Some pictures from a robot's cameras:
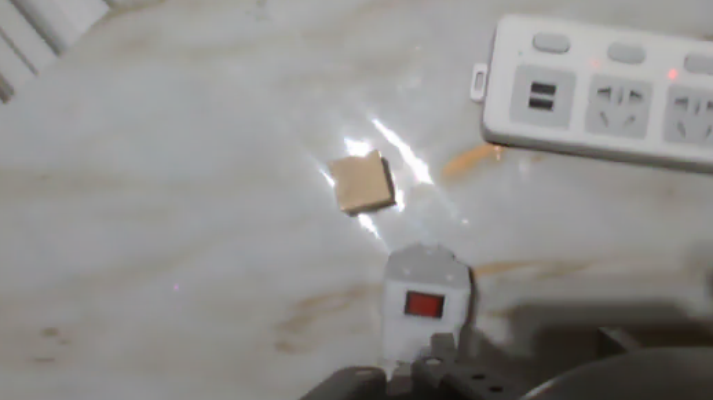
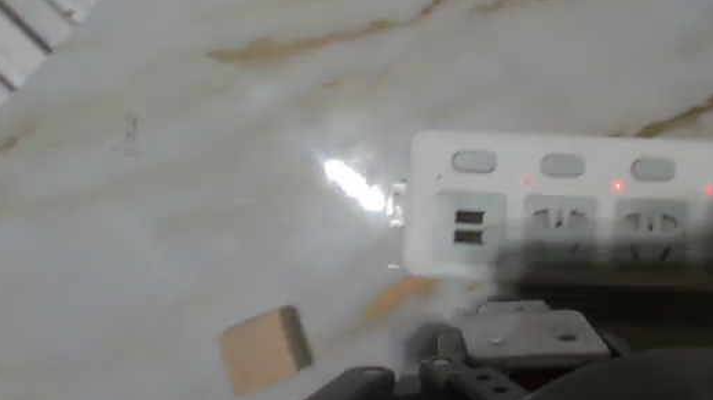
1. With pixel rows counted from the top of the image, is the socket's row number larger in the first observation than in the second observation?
No.
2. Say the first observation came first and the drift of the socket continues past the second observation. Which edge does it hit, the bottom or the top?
The bottom.
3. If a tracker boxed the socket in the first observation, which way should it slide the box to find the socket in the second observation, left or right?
Left.
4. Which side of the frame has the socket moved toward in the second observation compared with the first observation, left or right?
Left.
